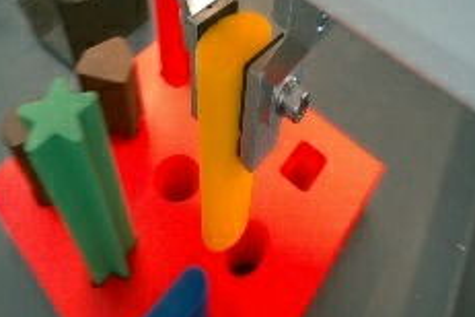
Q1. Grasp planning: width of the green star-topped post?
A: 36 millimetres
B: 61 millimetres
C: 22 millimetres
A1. A: 36 millimetres

